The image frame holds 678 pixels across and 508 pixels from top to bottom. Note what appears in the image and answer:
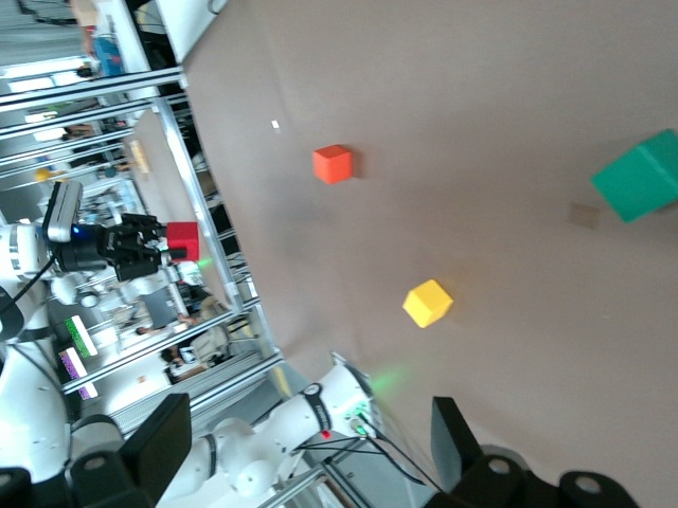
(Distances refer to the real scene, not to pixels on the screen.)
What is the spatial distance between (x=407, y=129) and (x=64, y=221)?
19.60 inches

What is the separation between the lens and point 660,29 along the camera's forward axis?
31.3 cm

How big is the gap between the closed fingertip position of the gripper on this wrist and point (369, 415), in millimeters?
1029

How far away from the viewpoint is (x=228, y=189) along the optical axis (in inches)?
59.04

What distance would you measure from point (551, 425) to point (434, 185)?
1.245ft

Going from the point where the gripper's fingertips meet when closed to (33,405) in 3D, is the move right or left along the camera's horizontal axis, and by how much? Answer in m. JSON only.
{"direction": "left", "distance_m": 0.501}

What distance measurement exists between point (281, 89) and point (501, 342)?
25.84 inches

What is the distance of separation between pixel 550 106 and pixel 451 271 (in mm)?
285

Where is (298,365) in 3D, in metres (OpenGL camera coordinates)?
(-0.173, -0.436, -1.624)

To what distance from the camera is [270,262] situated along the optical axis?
4.585ft

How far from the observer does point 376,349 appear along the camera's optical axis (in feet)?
3.152

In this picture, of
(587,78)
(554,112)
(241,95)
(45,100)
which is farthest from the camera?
(45,100)

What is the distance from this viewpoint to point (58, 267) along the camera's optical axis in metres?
0.575

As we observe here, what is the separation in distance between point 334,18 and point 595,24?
1.323 feet

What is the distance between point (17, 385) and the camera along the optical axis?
663mm

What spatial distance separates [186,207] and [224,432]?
1.760m

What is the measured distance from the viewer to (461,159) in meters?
0.528

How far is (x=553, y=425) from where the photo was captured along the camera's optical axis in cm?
57.2

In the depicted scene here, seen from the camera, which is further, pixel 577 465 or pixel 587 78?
pixel 577 465

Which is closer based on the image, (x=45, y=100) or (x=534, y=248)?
(x=534, y=248)

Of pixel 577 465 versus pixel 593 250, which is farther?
pixel 577 465

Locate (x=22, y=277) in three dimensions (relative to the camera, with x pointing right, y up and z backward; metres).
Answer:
(-0.438, -0.030, -0.557)

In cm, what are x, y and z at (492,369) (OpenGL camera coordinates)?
(23.5, -17.9, -63.9)

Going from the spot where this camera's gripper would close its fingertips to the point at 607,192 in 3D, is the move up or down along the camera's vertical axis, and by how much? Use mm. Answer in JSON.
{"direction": "up", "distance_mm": 114}

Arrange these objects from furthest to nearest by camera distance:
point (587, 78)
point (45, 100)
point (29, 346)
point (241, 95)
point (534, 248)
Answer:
point (45, 100)
point (241, 95)
point (29, 346)
point (534, 248)
point (587, 78)

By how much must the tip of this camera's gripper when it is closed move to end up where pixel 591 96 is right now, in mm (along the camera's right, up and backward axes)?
(238, 205, -206)

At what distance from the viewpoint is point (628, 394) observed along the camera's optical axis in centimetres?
45.5
